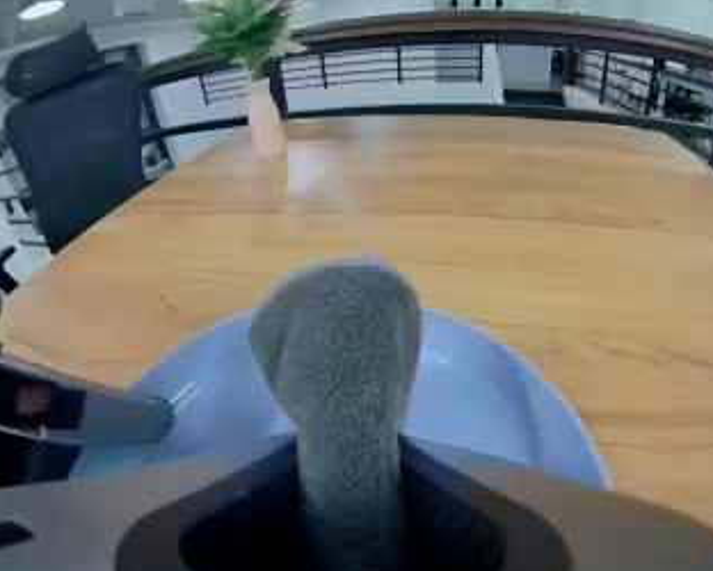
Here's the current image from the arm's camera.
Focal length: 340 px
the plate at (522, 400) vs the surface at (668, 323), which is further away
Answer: surface at (668, 323)
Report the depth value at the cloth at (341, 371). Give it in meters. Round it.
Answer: 0.09
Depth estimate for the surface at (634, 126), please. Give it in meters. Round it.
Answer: 0.61
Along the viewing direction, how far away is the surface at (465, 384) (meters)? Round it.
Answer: 0.19
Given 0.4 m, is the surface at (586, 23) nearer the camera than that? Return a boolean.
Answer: false
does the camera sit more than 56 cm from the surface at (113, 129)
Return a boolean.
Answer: true
